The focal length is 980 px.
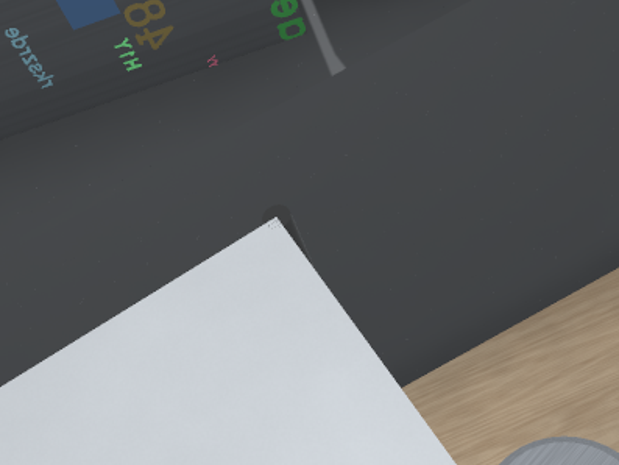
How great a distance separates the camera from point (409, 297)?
48.8 centimetres

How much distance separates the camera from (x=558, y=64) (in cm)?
41.1

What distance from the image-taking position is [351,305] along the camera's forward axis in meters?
0.47

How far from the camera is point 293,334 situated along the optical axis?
24.8cm

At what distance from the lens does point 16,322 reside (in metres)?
0.38

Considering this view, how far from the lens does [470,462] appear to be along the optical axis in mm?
519

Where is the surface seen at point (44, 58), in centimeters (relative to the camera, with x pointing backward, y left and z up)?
(-35.5, 9.7, 6.3)

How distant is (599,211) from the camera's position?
510 mm

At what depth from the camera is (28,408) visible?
0.835ft

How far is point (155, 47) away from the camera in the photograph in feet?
1.19
